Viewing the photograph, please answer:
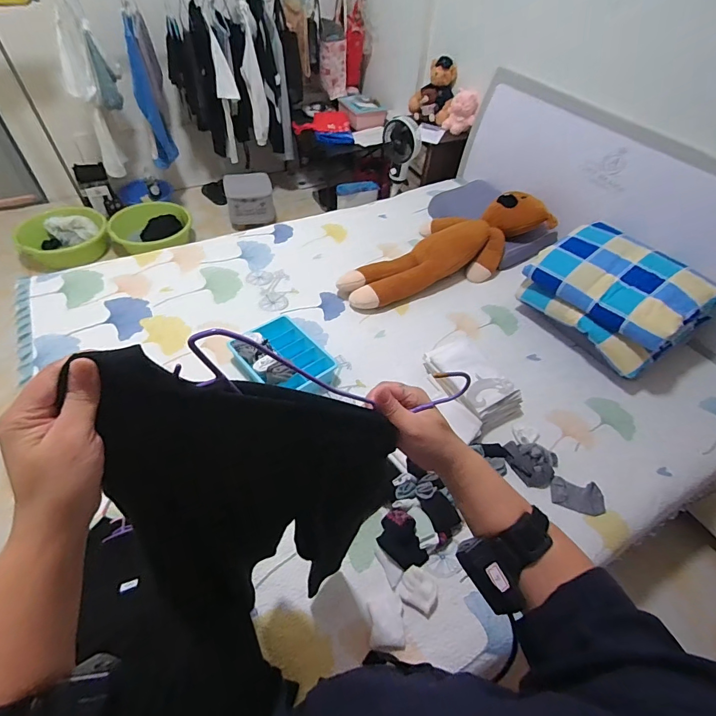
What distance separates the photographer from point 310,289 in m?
1.603

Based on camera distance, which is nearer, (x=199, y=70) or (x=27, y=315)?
(x=27, y=315)

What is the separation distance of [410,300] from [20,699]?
1406 mm

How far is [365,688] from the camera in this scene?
32.5 centimetres

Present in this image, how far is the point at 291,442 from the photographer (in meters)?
0.900

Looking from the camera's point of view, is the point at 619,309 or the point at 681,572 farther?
the point at 681,572

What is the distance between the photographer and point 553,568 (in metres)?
0.374

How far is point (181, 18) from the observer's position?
2.075 m

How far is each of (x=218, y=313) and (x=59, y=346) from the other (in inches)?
19.71

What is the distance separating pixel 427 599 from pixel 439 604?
0.033 metres

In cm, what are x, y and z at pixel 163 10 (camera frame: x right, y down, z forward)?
(-100.6, -179.5, 203.6)

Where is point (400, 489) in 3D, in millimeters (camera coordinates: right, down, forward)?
(110, 340, 1020)

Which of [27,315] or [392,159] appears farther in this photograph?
[392,159]

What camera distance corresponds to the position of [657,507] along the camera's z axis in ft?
3.652

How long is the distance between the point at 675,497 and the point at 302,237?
163.7 centimetres

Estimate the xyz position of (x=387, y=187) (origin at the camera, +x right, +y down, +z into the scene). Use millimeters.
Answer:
(194, -1112, 2564)

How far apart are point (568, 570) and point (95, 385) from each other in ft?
1.441

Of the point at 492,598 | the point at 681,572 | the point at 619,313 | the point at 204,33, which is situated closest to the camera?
the point at 492,598

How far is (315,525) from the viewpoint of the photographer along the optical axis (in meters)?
0.906

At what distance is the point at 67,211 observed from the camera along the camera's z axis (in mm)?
2200

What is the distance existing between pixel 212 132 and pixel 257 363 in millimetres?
1831

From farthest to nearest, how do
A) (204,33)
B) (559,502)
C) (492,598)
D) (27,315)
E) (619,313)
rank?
(204,33)
(27,315)
(619,313)
(559,502)
(492,598)

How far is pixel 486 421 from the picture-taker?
1.202 m
